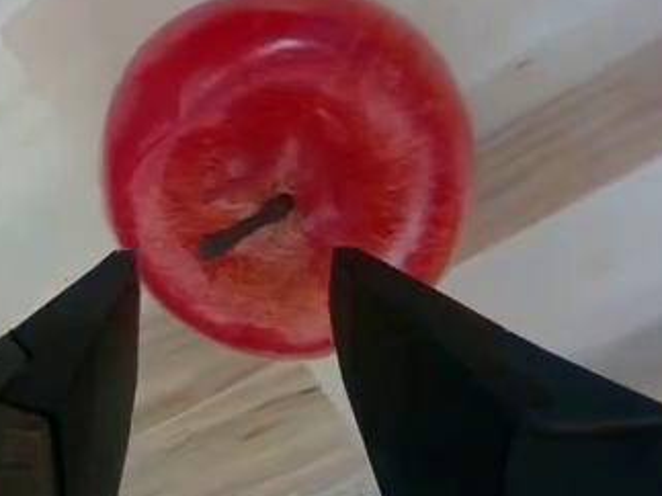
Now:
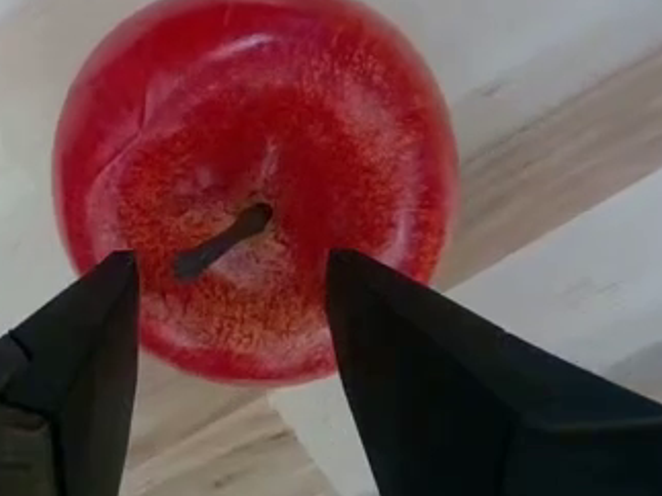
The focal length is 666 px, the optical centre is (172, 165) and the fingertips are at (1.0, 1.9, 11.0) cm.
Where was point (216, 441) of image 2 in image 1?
[250, 394]
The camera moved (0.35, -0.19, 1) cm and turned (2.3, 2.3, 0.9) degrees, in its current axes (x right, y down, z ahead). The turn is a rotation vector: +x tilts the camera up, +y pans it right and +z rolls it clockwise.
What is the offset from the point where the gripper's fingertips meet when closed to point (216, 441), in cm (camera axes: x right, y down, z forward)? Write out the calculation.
Match in image 1: (250, 394)
Lens distortion: small
Without the rotation = (250, 394) rotated by (-2.3, -2.3, -0.9) degrees = (228, 422)
Parallax in y = 422 − 441 = -19 px
Pixels from centre = 422 − 165 = 257 px
Depth = (focal length × move down − pixels from centre × move ahead) / parallax = (666 × (-0.19) − 257 × 1) / (-19) = (-126.54 − 257) / (-19) = -383.54 / (-19) = 20.2 cm
Right of the camera = (x − centre x) × depth / focal length = (216 − 172) × 20.2 / 666 = 1.3 cm
Down from the camera = (y − centre y) × depth / focal length = (441 − 165) × 20.2 / 666 = 8.4 cm
Offset = (right, down, depth) − fingertips = (1.3, 8.4, 20.2) − (1.0, 1.9, 11.0) = (0.3, 6.5, 9.2) cm
Is that point where the fingertips would close? no
